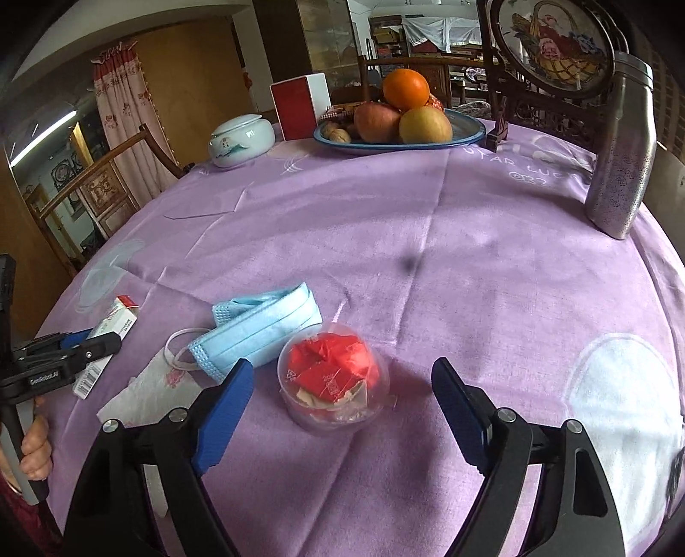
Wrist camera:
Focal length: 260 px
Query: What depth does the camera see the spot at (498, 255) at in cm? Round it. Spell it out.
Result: eighteen centimetres
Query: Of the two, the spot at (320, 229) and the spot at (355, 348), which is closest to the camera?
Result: the spot at (355, 348)
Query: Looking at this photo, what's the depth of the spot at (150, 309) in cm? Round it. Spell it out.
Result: twenty centimetres
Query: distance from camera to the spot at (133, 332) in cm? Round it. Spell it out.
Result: nineteen centimetres
